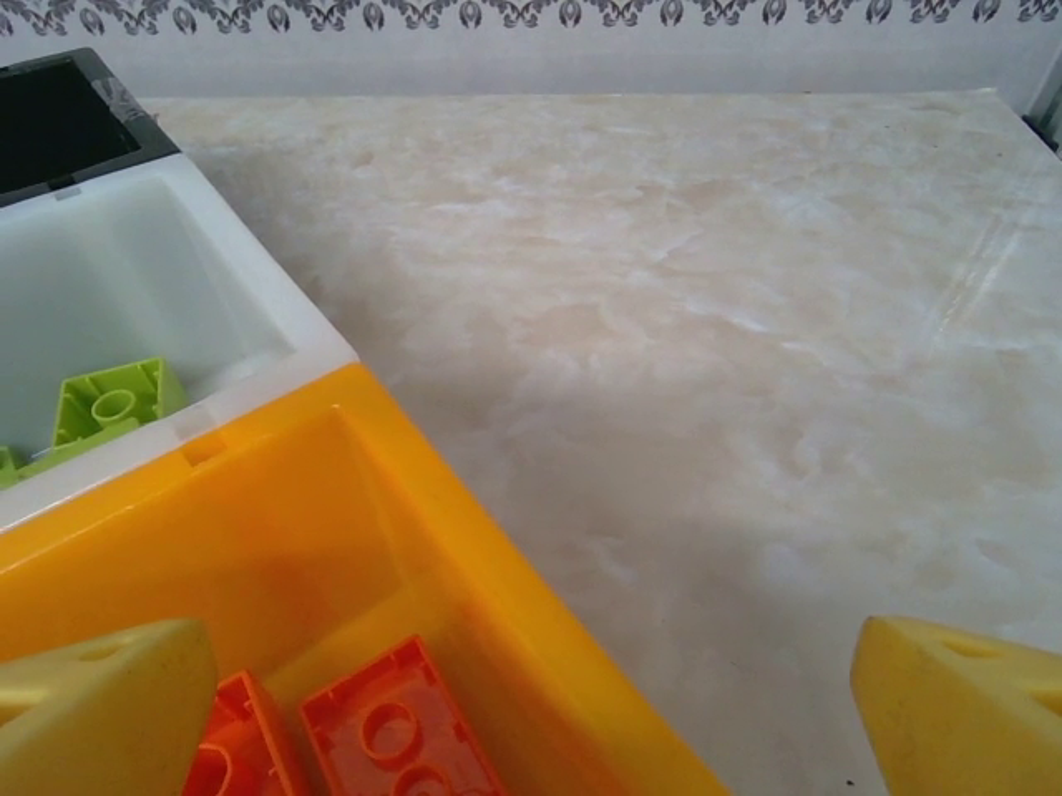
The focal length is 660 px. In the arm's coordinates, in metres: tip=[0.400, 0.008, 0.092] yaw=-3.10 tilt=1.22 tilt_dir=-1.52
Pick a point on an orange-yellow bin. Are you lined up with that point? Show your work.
Orange-yellow bin: pixel (483, 581)
Spot straight below the gripper: (536, 663)
Error right in the picture ≈ -0.007 m
Error up in the picture ≈ 0.013 m
Picture right, in the arm's axes = (cos(yaw), sin(yaw)) = (cos(-3.10), sin(-3.10)) = (-0.999, -0.042)
Picture up, in the arm's axes = (-sin(yaw), cos(yaw)) = (0.042, -0.999)
Move = error right × picture right + error up × picture up = -0.007 × (-0.999, -0.042) + 0.013 × (0.042, -0.999) = (0.008, -0.013) m
Target = tip + move = (0.400, 0.008) + (0.008, -0.013) = (0.408, -0.005) m
Distance to move = √(0.008² + (-0.013)²) = 0.015 m
Lined up (within 0.02 m)? 0.015 < 0.02, so yes
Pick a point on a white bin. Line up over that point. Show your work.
White bin: pixel (201, 282)
Spot straight below the gripper: (536, 663)
Error right in the picture ≈ -0.111 m
Error up in the picture ≈ 0.143 m
Picture right, in the arm's axes = (cos(yaw), sin(yaw)) = (cos(-3.10), sin(-3.10)) = (-0.999, -0.042)
Picture up, in the arm's axes = (-sin(yaw), cos(yaw)) = (0.042, -0.999)
Move = error right × picture right + error up × picture up = -0.111 × (-0.999, -0.042) + 0.143 × (0.042, -0.999) = (0.117, -0.138) m
Target = tip + move = (0.400, 0.008) + (0.117, -0.138) = (0.517, -0.130) m
Distance to move = √(0.117² + (-0.138)²) = 0.181 m
Lined up to begin with (within 0.02 m)? 0.181 ≥ 0.02, so no
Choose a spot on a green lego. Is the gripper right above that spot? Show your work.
Green lego: pixel (115, 403)
Spot straight below the gripper: (536, 663)
Error right in the picture ≈ -0.137 m
Error up in the picture ≈ 0.109 m
Picture right, in the arm's axes = (cos(yaw), sin(yaw)) = (cos(-3.10), sin(-3.10)) = (-0.999, -0.042)
Picture up, in the arm's axes = (-sin(yaw), cos(yaw)) = (0.042, -0.999)
Move = error right × picture right + error up × picture up = -0.137 × (-0.999, -0.042) + 0.109 × (0.042, -0.999) = (0.141, -0.103) m
Target = tip + move = (0.400, 0.008) + (0.141, -0.103) = (0.541, -0.095) m
Distance to move = √(0.141² + (-0.103)²) = 0.175 m
Lined up (within 0.02 m)? 0.175 ≥ 0.02, so no
